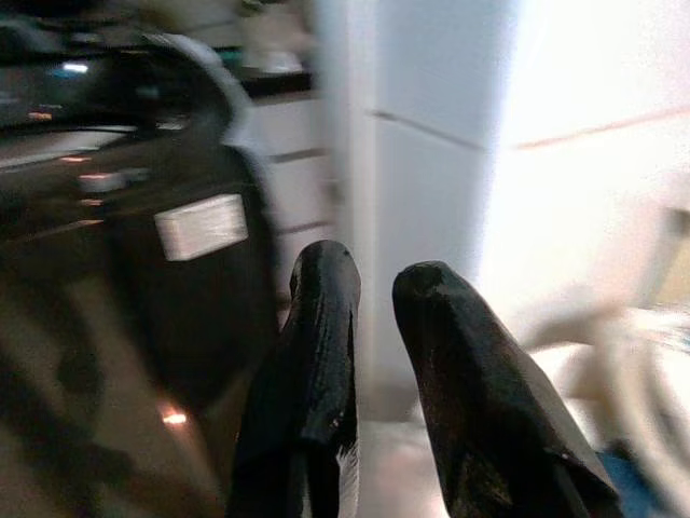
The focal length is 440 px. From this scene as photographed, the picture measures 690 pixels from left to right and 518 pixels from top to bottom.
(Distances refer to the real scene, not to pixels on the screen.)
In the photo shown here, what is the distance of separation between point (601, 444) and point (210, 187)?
333 mm

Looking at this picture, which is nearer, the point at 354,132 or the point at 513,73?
the point at 513,73

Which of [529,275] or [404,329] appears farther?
[529,275]

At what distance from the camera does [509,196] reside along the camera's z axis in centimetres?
24.6

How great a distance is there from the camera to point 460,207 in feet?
0.94

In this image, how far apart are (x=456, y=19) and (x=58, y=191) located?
0.30m

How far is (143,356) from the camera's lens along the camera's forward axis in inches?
16.64

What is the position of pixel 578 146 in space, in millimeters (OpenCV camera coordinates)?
(136, -60, 247)

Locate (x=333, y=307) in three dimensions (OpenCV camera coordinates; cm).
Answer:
(-0.1, 1.0, 7.6)

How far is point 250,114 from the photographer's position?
0.37 m

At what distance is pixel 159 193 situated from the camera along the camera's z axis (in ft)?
1.17

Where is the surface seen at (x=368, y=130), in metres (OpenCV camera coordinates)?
(0.022, -0.101, 0.360)

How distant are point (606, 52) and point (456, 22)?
3.15 inches

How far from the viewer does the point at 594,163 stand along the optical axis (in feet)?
0.86

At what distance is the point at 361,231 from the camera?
16.21 inches

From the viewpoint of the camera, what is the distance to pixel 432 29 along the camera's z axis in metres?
0.27

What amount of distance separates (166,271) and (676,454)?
377 mm

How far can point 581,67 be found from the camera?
0.22 m

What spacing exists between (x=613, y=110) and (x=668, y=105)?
0.05 metres

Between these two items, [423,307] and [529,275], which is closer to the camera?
[423,307]

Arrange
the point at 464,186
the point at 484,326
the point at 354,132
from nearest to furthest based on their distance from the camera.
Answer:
the point at 484,326 < the point at 464,186 < the point at 354,132

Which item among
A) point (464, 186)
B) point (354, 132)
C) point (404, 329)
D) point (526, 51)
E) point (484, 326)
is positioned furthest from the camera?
point (354, 132)

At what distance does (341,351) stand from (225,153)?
335 millimetres
